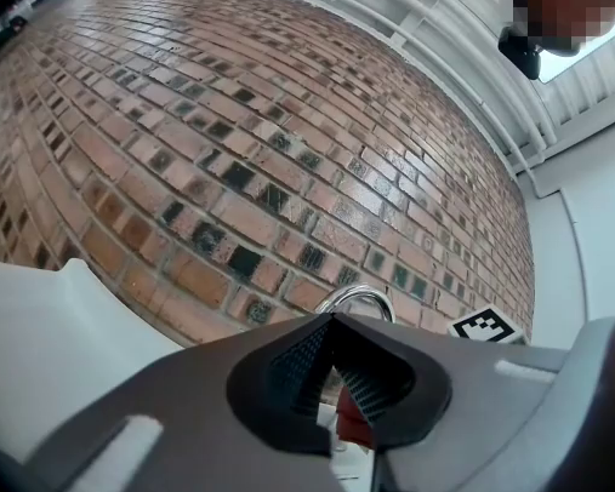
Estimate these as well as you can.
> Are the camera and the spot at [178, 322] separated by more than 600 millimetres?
nope
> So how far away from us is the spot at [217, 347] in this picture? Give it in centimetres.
7.3 centimetres
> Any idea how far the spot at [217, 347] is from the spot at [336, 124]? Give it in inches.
19.7 inches
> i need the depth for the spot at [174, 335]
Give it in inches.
9.7 inches
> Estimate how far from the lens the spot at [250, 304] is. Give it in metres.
0.289 metres
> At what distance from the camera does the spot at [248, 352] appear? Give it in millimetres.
70 millimetres
